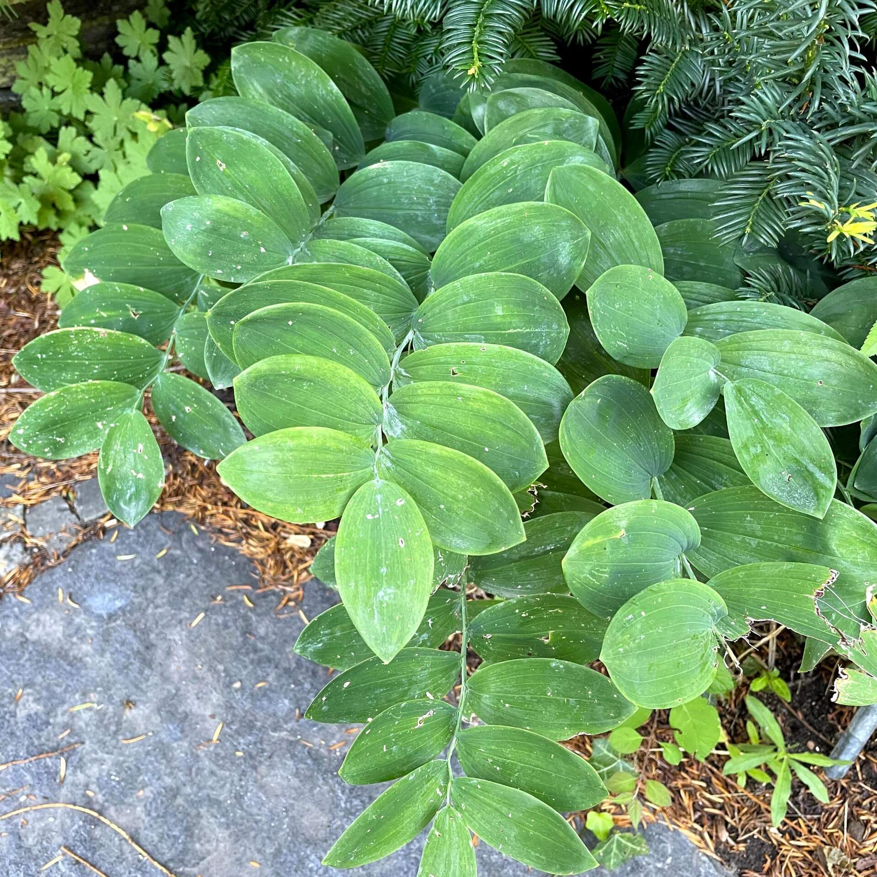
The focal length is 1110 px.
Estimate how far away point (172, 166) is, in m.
0.88
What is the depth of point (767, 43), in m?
0.69
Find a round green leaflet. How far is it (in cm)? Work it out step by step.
Pixel: (384, 565)
Endpoints: (379, 479), (389, 659)
Apparent size = sqrt((389 - 379)^2 + (659 - 479)^2) = 180 px
Physical size ≈ 10.0 cm
Depth = focal length * physical size / apparent size = 1110 * 10.0 / 180 = 61.7 cm
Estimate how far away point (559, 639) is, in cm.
73.5
